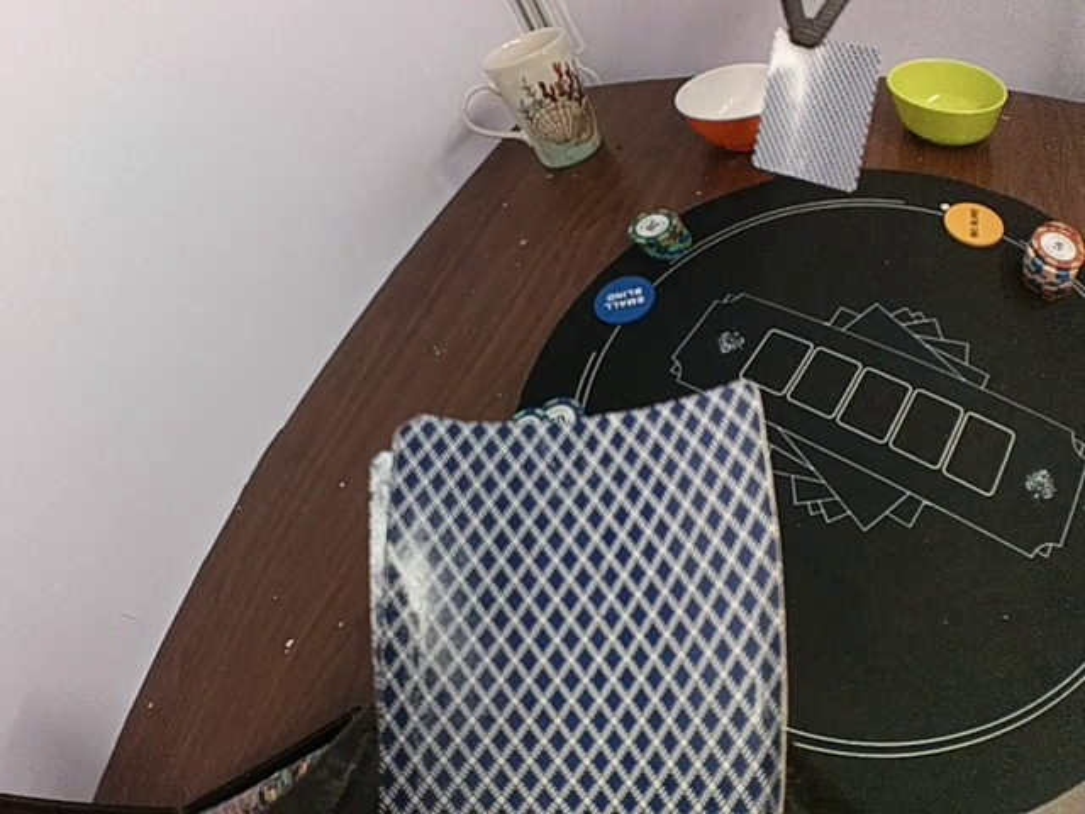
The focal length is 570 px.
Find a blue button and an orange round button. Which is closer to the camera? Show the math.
Blue button: at (628, 297), depth ≈ 42.6 cm
Orange round button: at (973, 224), depth ≈ 33.4 cm
Comparison: 33.4 < 42.6
Closer to the camera: orange round button
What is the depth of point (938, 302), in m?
0.319
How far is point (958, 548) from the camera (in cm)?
24.3
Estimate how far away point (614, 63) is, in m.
0.688
